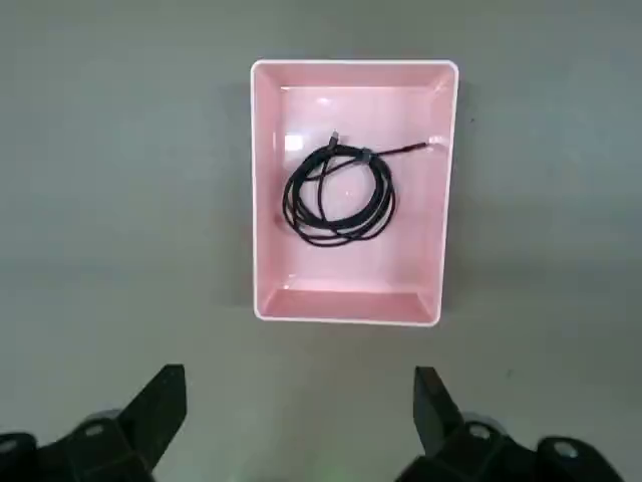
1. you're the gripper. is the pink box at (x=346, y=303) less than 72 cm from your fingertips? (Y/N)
Y
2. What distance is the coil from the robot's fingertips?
44.5 cm
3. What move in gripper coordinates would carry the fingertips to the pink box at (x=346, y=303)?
right 3.6 cm, down 8.4 cm, forward 40.4 cm
